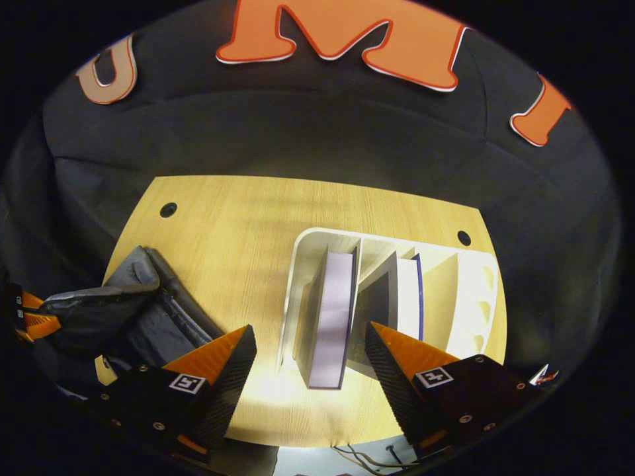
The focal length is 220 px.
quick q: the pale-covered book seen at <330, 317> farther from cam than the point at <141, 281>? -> no
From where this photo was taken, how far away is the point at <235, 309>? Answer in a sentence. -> The distance between the lens and the point at <235, 309> is 14.6 inches.
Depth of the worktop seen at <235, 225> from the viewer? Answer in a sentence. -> From the viewpoint of this photo, the worktop seen at <235, 225> is 18.8 inches away.
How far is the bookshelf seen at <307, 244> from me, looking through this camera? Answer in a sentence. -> The depth at the bookshelf seen at <307, 244> is 11.6 inches.
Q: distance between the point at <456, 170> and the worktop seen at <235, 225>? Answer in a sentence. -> A string stretched from the point at <456, 170> to the worktop seen at <235, 225> would measure 21.9 inches.
